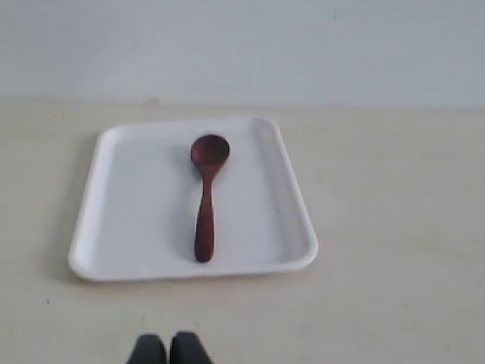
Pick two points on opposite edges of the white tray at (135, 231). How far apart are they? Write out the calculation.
True span ~ 19.5 cm
Edges: (83, 204), (300, 192)
Span in the image = sqrt((300 - 83)**2 + (204 - 192)**2) = 217 px
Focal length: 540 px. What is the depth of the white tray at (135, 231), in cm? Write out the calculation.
Depth = focal length * true span / span in the image = 540 * 19.5 / 217 = 48.5 cm
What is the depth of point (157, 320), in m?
0.386
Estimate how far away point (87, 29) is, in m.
0.641
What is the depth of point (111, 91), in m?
0.684
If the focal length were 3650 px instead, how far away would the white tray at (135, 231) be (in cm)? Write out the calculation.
Depth = focal length * true span / span in the image = 3650 * 19.5 / 217 = 328.0 cm
